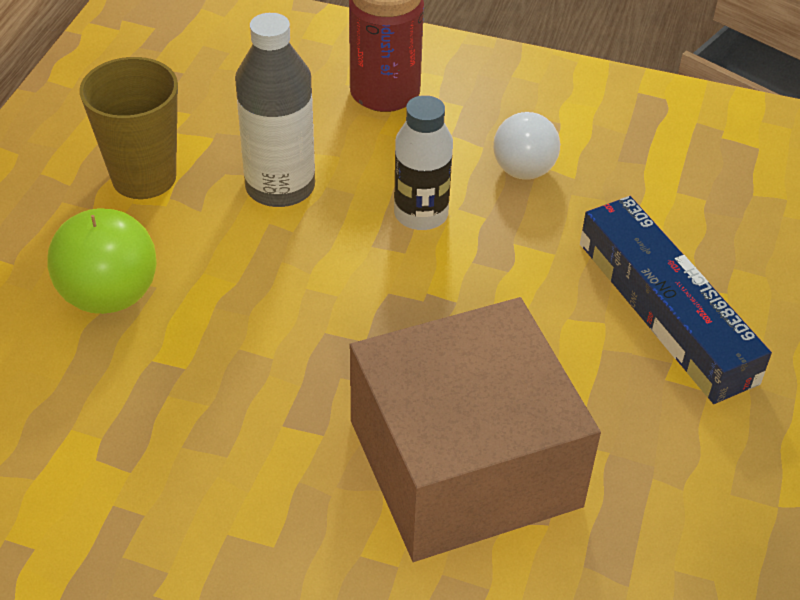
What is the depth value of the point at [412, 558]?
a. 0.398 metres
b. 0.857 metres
b.
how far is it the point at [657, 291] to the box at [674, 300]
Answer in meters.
0.015 metres.
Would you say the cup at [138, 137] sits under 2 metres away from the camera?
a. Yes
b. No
a.
